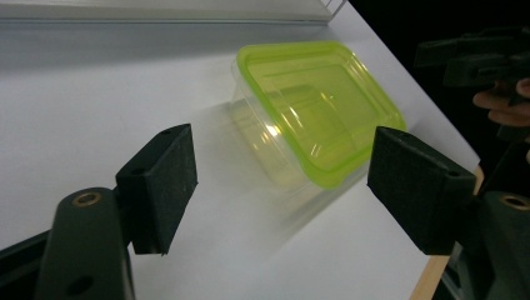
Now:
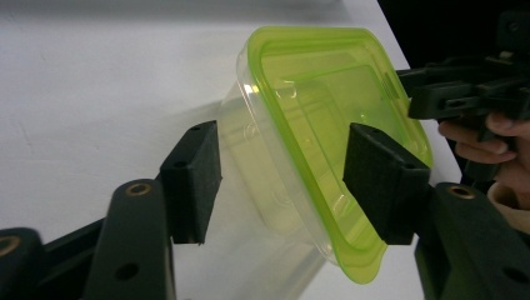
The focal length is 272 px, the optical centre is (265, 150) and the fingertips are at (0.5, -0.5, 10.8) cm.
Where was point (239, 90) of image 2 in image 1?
[240, 92]
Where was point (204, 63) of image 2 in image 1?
[218, 78]
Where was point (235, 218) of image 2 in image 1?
[246, 174]
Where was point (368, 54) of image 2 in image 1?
[340, 58]
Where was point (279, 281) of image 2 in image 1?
[283, 218]
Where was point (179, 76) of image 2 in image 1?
[201, 88]
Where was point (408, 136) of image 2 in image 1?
[383, 113]
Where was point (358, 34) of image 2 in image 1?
[327, 44]
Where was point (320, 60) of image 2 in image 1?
[298, 65]
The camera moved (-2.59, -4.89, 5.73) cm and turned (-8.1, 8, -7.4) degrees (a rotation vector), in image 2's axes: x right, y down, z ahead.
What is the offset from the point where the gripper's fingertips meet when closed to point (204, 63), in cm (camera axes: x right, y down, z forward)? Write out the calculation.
Match in image 1: (218, 78)
Lens distortion: small
Without the rotation = (218, 78) rotated by (8.1, -8, 7.4) degrees = (187, 23)
Disparity in y = 23 − 63 = -40 px
Pixels from centre = 23 − 150 = -127 px
Depth = (focal length × move down − pixels from centre × move ahead) / disparity = (272 × (-4.89) − (-127) × 5.73) / (-40) = (-1330.08 − (-727.71)) / (-40) = -602.37 / (-40) = 15.1 cm
Right of the camera = (x − centre x) × depth / focal length = (204 − 265) × 15.1 / 272 = -3.4 cm
Down from the camera = (y − centre y) × depth / focal length = (63 − 150) × 15.1 / 272 = -4.8 cm
Offset = (right, down, depth) − fingertips = (-3.4, -4.8, 15.1) − (0.5, -0.5, 10.8) = (-3.9, -4.3, 4.3) cm
Between the fingers? no
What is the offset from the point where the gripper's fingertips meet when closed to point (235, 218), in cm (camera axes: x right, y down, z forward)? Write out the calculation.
Match in image 1: (246, 174)
Lens distortion: small
Without the rotation = (246, 174) rotated by (8.1, -8, 7.4) degrees = (207, 130)
Disparity in y = 130 − 218 = -88 px
Pixels from centre = 130 − 150 = -20 px
Depth = (focal length × move down − pixels from centre × move ahead) / disparity = (272 × (-4.89) − (-20) × 5.73) / (-88) = (-1330.08 − (-114.6)) / (-88) = -1215.48 / (-88) = 13.8 cm
Right of the camera = (x − centre x) × depth / focal length = (235 − 265) × 13.8 / 272 = -1.5 cm
Down from the camera = (y − centre y) × depth / focal length = (218 − 150) × 13.8 / 272 = 3.5 cm
Offset = (right, down, depth) − fingertips = (-1.5, 3.5, 13.8) − (0.5, -0.5, 10.8) = (-2.0, 4.0, 3.0) cm
Between the fingers? no
